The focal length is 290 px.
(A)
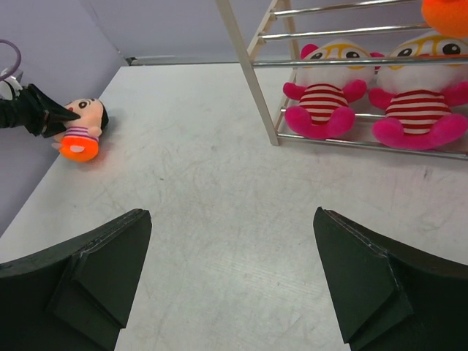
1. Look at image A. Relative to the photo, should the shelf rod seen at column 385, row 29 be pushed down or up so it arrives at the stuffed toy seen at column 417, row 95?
down
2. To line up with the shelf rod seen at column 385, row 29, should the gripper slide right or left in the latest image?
right
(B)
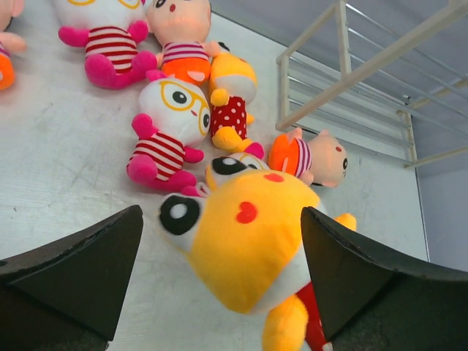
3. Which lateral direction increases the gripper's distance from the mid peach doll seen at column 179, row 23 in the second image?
right
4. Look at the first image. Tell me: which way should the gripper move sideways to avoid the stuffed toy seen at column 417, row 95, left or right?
left
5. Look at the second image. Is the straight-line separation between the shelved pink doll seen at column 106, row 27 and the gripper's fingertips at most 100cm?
Yes
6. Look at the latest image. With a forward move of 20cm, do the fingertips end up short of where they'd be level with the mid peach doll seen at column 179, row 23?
Yes
